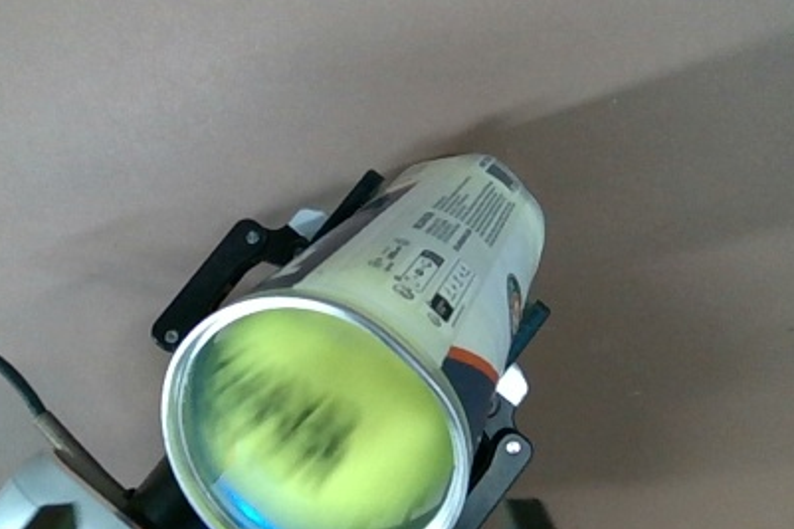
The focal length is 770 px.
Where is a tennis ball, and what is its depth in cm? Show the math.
Location: (323, 444)
Opposite edges: (211, 342), (419, 528)
Span in the image = √((419 - 211)² + (528 - 342)²) = 279 px
Actual span ≈ 6.3 cm
Depth = focal length × actual span / span in the image = 770 × 6.3 / 279 = 17.4 cm
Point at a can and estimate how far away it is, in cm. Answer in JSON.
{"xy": [327, 403], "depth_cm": 18.0}
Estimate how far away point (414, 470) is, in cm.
17.5
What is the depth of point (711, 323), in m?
0.34
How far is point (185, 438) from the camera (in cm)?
17.8
